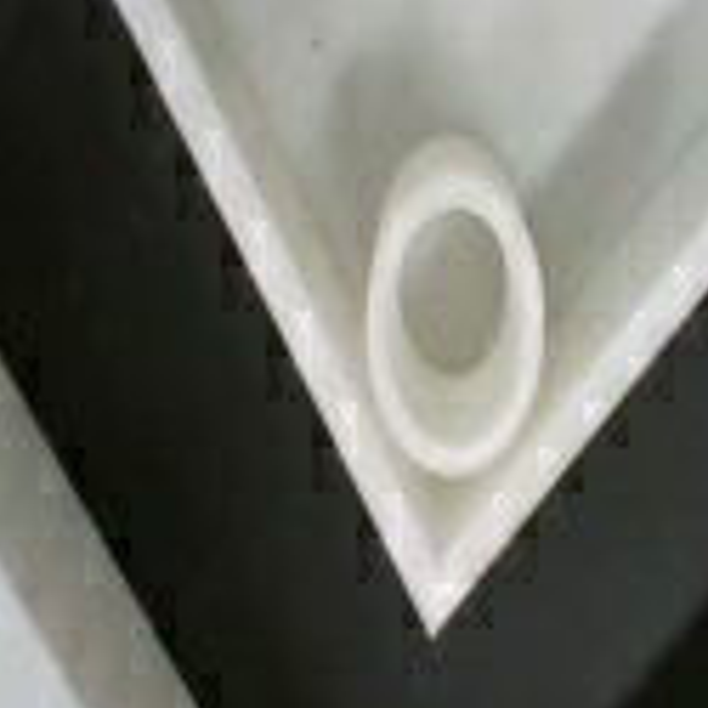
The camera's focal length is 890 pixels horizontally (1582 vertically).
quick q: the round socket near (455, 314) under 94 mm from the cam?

No.

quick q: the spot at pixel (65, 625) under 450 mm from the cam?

Yes.

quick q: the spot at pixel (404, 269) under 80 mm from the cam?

No.

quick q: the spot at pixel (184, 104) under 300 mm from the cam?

Yes.

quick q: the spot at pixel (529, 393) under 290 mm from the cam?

Yes.

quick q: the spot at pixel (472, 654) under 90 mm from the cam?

No.

